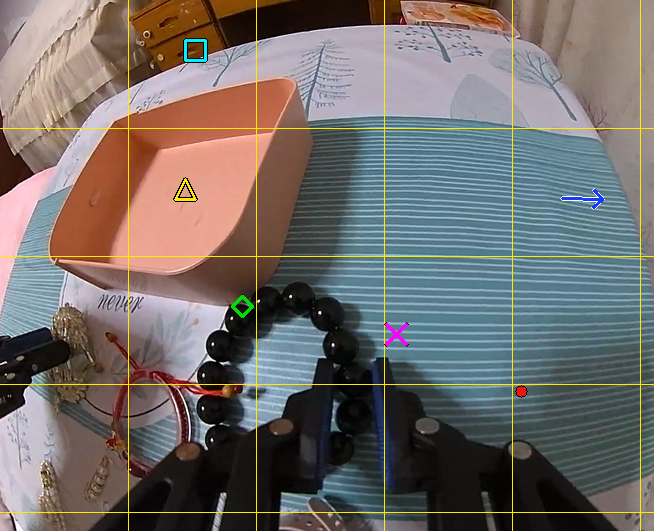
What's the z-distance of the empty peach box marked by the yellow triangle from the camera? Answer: 7.8 inches
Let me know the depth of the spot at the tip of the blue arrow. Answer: 5.2 inches
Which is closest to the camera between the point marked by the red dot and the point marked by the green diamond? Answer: the point marked by the red dot
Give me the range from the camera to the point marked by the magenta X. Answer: 5.2 inches
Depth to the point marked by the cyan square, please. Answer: 33.0 inches
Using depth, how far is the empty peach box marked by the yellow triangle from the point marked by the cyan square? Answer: 41.4 inches
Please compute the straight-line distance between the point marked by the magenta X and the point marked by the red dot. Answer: 2.6 inches
